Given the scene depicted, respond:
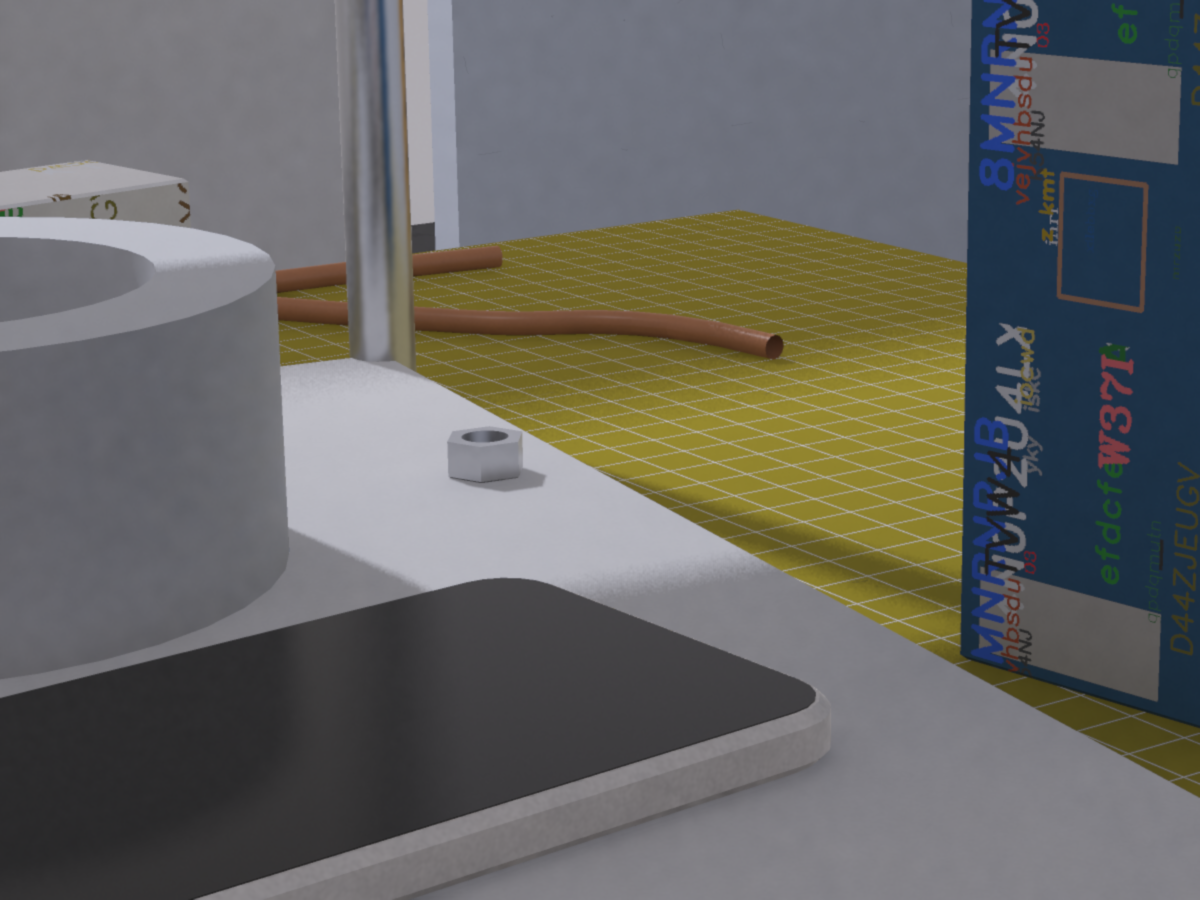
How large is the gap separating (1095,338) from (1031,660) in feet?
0.177

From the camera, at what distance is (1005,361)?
418 mm

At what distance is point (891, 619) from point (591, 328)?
0.737 feet

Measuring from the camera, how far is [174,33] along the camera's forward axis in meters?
1.014

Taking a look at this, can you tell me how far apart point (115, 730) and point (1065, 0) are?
17.1 centimetres

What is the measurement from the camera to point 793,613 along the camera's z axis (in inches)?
16.38

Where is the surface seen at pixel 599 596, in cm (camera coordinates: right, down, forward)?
(0.0, 2.3, 42.6)

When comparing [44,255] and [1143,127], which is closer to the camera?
[1143,127]

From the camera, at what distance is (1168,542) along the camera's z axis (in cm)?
40.2

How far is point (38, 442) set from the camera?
1.273 ft

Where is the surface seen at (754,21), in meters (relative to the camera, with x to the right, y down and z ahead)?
(0.101, -0.280, 1.790)

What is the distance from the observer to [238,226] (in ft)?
3.427

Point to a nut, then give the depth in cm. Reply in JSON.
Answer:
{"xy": [485, 454], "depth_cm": 48.8}

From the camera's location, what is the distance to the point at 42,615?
39.4 cm

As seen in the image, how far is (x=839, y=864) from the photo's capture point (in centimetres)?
32.5

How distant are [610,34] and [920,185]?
283mm

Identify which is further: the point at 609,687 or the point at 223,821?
the point at 609,687

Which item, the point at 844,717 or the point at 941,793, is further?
the point at 844,717
